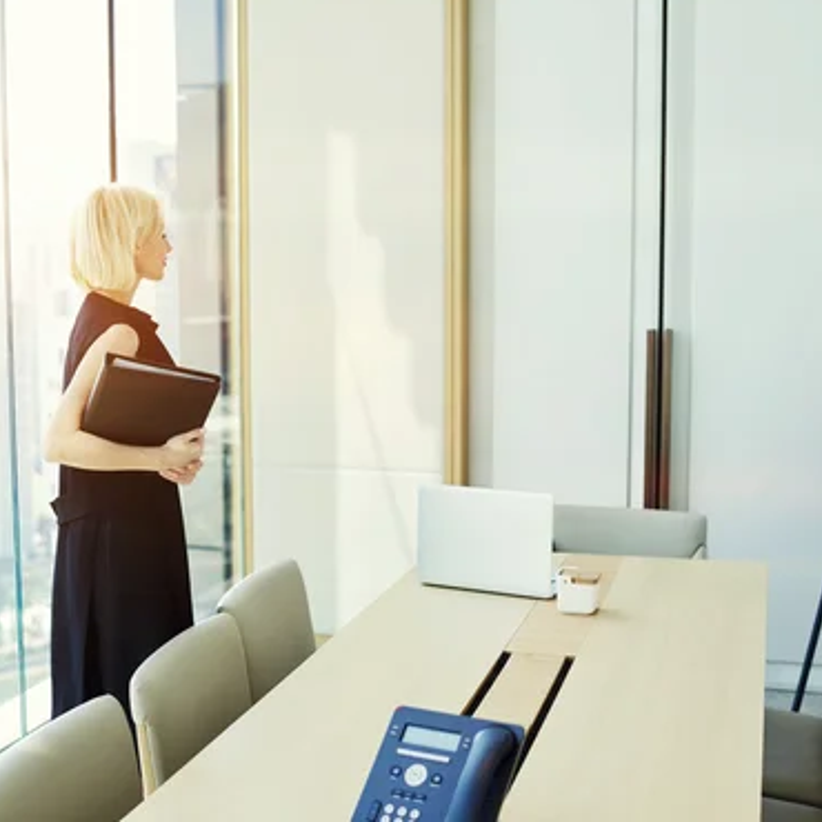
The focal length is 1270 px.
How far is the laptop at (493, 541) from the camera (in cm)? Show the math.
Edges: (416, 541), (552, 541)
Actual span ≈ 32.2 cm
Span in the image = 552 - 416 = 136 px
Distance = focal length * actual span / span in the image = 1270 * 32.2 / 136 = 300.7 cm
